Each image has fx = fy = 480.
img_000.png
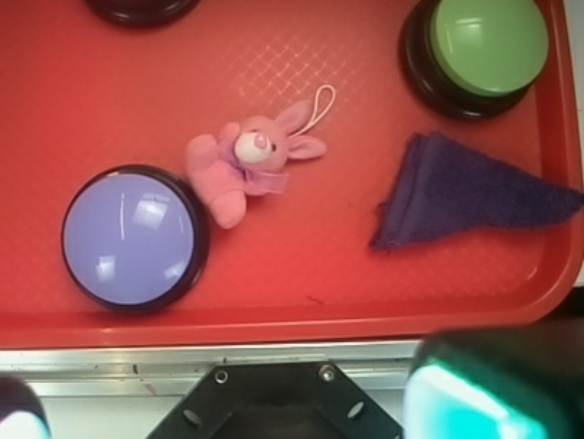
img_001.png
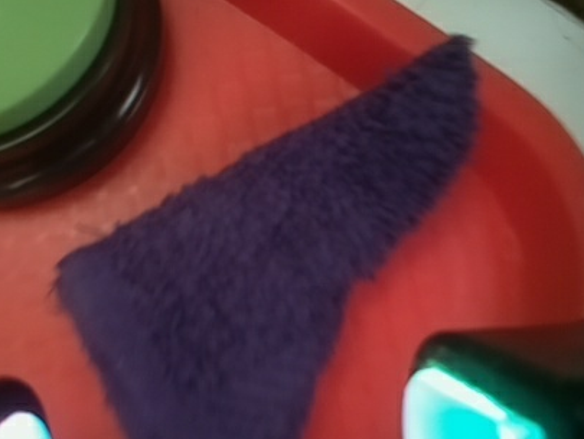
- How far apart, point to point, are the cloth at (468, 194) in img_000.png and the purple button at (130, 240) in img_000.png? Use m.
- 0.201 metres.
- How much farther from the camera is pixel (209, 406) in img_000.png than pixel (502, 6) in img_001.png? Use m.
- 0.124 metres.
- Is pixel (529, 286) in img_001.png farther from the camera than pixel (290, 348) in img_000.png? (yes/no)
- No.
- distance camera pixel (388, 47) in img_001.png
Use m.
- 0.117 metres.
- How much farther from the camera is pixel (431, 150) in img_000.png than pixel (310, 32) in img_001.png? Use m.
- 0.169 metres.
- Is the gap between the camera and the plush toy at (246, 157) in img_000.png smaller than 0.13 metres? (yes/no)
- No.
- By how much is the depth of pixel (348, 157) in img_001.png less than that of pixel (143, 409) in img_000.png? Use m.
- 0.172 metres.
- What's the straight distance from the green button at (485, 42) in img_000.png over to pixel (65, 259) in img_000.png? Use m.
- 0.275 metres.
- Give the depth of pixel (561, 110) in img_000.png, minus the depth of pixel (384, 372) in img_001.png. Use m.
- 0.191 metres.
